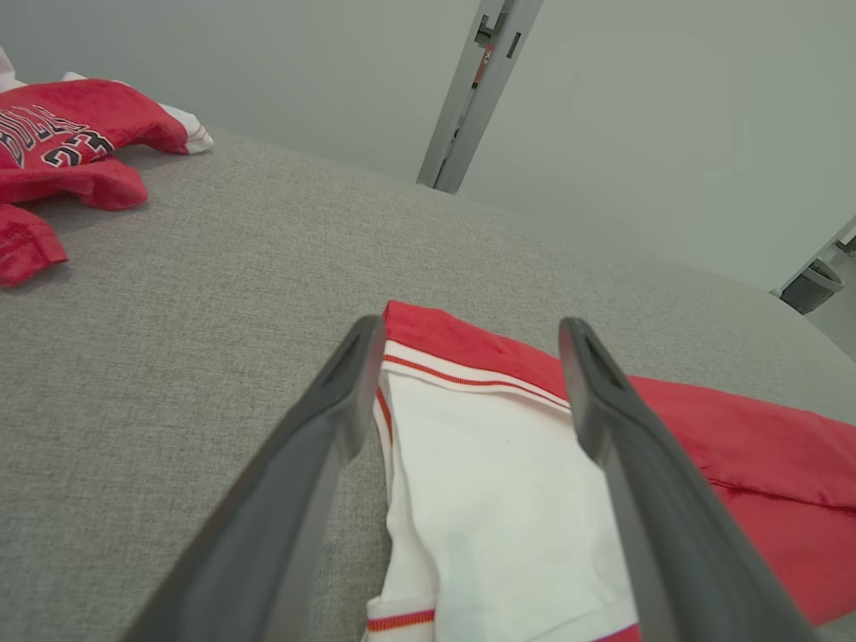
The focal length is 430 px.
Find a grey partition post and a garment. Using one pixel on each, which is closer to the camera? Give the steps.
Grey partition post: pixel (468, 103), depth ≈ 66.4 cm
Garment: pixel (507, 560), depth ≈ 16.8 cm
Compare the depths: 16.8 < 66.4
Answer: garment
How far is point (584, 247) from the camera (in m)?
0.460
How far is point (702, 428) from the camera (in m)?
0.277
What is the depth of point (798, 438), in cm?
30.0
